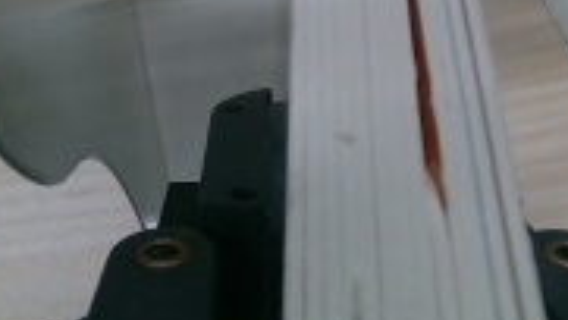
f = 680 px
* **the spot at column 158, row 255 depth estimate:** 7.8 cm
* **the spot at column 26, row 274 to the spot at column 92, row 258 dist:** 1.7 cm
* **the spot at column 158, row 255 / the spot at column 186, row 127 distance:** 12.3 cm
* **depth of the spot at column 26, row 274:** 17.7 cm
* **the spot at column 4, row 249 distance from lens:** 18.1 cm
